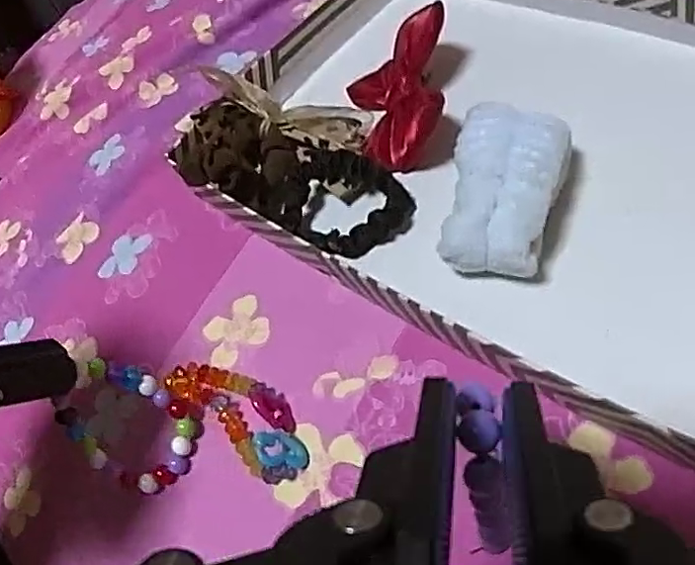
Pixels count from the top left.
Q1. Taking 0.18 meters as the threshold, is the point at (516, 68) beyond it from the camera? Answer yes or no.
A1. Yes.

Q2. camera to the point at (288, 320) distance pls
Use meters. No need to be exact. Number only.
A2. 0.30

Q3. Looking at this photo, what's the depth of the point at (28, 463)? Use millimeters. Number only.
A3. 324

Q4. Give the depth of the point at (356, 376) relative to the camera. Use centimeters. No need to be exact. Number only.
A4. 27

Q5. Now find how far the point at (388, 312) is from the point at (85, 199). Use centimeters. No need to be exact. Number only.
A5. 29

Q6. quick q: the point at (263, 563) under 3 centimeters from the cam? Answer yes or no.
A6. No.

